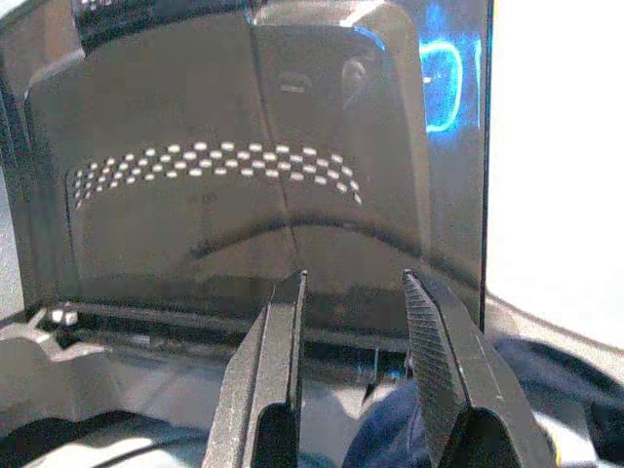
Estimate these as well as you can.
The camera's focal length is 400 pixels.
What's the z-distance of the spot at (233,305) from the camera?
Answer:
13.0 inches
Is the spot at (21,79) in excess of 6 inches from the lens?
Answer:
yes
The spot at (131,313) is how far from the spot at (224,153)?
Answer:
6.6 inches
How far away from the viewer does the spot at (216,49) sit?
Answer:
10.9 inches
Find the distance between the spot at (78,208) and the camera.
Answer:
14.4 inches
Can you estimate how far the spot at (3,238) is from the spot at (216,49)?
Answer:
11.6 inches
